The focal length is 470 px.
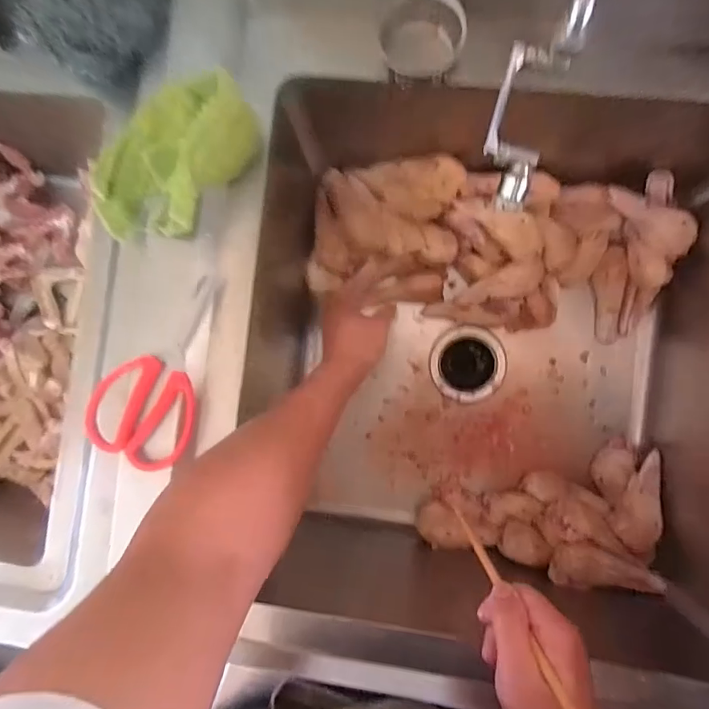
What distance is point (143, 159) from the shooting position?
16.05 inches

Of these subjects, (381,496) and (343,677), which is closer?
(343,677)

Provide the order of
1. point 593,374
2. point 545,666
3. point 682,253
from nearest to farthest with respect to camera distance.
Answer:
point 545,666
point 682,253
point 593,374

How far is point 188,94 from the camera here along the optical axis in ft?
1.289

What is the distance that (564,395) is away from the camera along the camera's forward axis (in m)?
0.689

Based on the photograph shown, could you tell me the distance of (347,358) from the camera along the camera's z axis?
44.5 centimetres

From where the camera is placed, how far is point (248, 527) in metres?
0.302

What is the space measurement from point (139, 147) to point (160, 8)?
145mm

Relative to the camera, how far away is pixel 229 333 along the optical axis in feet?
1.437

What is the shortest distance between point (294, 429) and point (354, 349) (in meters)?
0.116

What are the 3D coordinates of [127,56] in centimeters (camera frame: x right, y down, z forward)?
(-22.4, -29.5, 46.5)

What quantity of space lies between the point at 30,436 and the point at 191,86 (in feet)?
1.870

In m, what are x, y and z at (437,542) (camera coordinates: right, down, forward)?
(0.112, 0.253, 0.632)

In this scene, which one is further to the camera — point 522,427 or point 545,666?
point 522,427

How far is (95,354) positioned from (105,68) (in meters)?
0.288

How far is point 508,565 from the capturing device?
0.625 metres

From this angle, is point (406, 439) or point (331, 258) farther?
point (406, 439)

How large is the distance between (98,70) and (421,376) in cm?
53.7

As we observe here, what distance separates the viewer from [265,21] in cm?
43.8

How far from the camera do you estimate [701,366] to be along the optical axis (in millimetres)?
643

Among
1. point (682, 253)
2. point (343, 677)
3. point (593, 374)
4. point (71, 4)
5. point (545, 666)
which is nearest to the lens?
point (545, 666)

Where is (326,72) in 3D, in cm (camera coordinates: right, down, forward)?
(-2.7, -27.7, 46.1)

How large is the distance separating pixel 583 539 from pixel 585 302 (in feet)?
1.070
